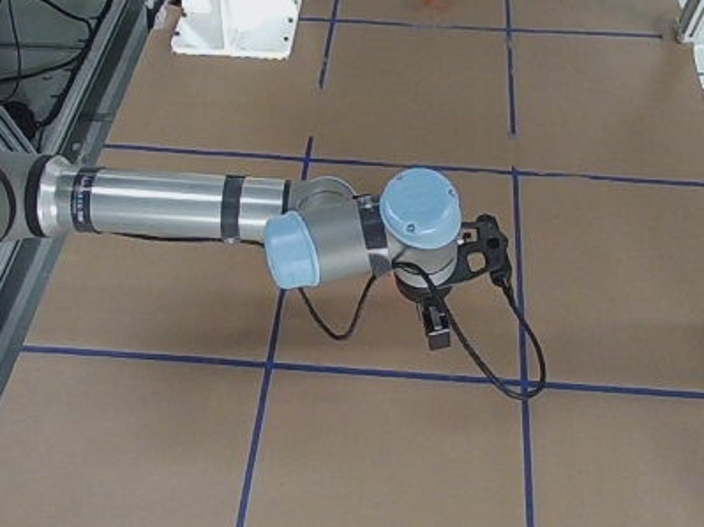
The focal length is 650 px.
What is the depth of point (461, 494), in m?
0.917
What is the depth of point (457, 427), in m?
0.970
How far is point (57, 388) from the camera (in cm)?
100.5
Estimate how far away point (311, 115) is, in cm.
132.3
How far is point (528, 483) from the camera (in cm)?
92.6
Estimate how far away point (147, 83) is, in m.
1.364
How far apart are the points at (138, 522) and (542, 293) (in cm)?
69.2
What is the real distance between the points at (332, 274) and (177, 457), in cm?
50.5
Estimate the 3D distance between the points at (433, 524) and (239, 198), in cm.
53.0
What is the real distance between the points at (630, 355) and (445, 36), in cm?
78.2
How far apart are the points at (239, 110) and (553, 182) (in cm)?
64.3
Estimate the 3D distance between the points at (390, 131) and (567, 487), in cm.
70.0
